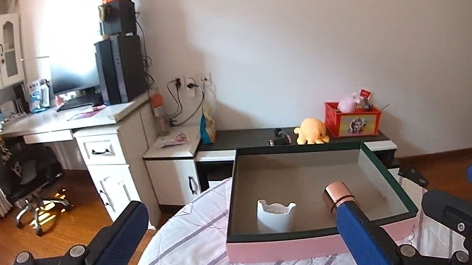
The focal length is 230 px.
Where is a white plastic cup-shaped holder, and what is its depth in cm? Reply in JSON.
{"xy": [275, 217], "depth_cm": 29.3}
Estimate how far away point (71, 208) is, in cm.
136.7
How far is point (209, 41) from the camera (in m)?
1.303
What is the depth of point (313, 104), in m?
1.448
